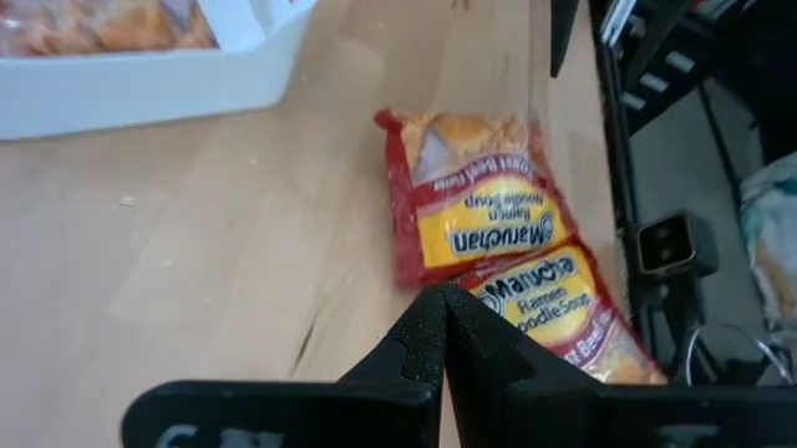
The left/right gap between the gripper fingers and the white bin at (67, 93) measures 181mm to the left.
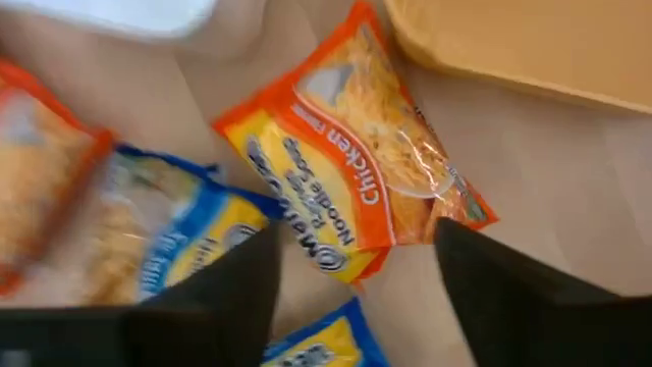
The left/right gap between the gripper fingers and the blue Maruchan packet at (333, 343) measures 6mm to the left.
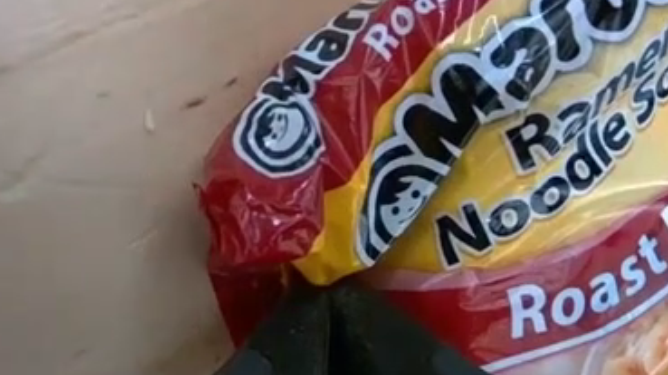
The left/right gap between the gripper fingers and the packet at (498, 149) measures 27mm to the right.
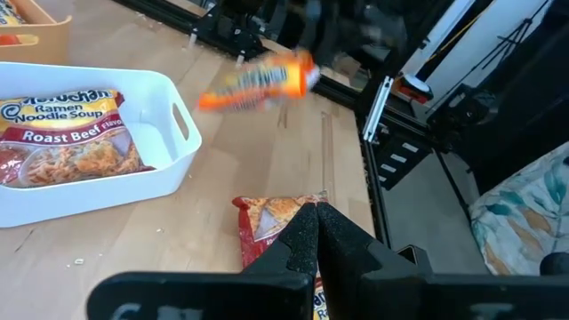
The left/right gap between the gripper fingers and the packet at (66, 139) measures 222mm to the left.
